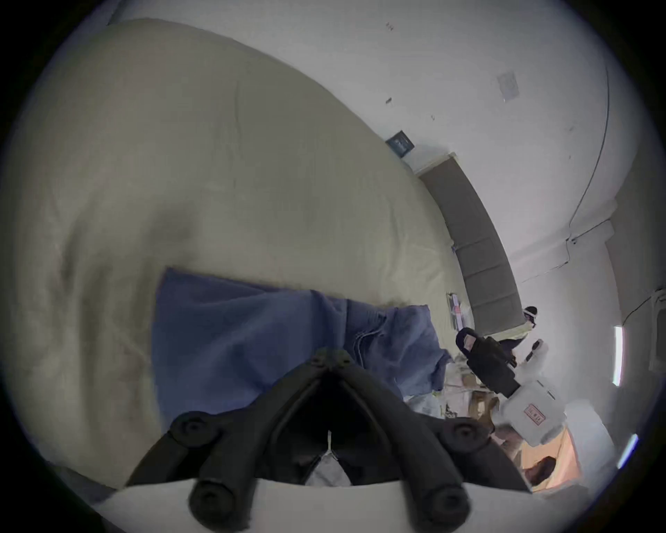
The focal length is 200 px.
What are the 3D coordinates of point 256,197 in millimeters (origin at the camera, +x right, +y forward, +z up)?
(-86, 200, 78)

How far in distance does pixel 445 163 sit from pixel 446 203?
0.34 m

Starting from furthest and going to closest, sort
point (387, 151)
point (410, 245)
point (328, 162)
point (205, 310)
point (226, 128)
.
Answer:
point (387, 151) > point (410, 245) > point (328, 162) > point (226, 128) > point (205, 310)

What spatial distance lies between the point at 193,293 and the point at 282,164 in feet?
0.68

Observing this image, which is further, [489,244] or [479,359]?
[489,244]

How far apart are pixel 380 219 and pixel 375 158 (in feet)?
1.06

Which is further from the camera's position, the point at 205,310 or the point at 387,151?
the point at 387,151

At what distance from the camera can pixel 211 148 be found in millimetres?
170

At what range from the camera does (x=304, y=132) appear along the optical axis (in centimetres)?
32.3

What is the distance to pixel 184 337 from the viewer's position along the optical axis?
11.4 centimetres

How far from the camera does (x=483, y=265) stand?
32.77 inches

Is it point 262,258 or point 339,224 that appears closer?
point 262,258

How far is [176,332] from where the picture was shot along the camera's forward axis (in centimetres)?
11.0

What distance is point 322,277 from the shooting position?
0.23 metres

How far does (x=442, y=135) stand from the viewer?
0.97 m

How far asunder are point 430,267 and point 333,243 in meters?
0.44

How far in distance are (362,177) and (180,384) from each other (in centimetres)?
48.1

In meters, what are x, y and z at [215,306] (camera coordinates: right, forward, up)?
(-0.094, 0.137, -0.031)

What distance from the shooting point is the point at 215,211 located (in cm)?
16.0

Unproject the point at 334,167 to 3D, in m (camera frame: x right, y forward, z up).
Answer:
(0.003, 0.351, 0.194)

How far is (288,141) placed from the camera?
276 mm

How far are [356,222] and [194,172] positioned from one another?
0.26 metres

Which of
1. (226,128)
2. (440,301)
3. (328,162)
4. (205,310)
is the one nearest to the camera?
(205,310)
